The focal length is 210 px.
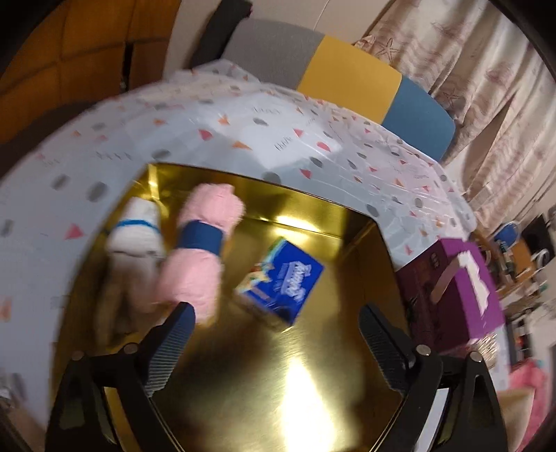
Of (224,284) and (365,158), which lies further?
(365,158)

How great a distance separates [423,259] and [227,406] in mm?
219

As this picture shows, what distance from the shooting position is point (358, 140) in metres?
0.629

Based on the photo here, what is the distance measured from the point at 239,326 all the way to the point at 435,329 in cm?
17.2

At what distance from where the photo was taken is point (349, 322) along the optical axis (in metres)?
0.210

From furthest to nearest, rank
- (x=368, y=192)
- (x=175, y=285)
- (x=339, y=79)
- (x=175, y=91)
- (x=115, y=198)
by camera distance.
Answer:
(x=339, y=79), (x=175, y=91), (x=368, y=192), (x=115, y=198), (x=175, y=285)

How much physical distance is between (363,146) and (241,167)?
0.499 metres

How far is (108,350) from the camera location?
0.117 metres

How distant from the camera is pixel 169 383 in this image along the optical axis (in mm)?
124

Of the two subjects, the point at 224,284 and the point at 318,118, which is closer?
the point at 224,284

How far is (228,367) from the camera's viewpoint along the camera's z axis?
149mm

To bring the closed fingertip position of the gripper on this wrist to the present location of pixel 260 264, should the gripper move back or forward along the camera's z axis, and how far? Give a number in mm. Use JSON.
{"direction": "forward", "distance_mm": 47}

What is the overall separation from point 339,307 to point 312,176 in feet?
0.774

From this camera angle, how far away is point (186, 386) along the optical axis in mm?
127

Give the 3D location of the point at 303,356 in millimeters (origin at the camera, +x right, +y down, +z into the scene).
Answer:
(25, 103, 174)

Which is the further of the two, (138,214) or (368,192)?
(368,192)

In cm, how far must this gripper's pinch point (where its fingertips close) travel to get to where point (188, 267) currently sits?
6.6

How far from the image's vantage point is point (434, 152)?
741mm

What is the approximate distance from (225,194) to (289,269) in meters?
0.091

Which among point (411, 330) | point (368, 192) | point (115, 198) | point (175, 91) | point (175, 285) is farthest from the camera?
point (175, 91)

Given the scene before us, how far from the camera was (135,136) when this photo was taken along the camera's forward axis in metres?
0.266

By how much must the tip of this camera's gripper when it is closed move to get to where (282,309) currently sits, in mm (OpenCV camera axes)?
(5, 17, 30)

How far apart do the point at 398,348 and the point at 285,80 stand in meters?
0.937

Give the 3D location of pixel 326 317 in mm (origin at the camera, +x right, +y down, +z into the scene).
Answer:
(51, 77, 205)

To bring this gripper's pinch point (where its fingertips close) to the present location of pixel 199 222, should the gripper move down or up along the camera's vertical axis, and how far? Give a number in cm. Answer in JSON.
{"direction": "up", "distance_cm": 5.2}

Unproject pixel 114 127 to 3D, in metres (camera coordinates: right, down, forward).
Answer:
(-0.305, -0.219, 0.272)

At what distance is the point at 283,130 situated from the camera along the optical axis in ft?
1.310
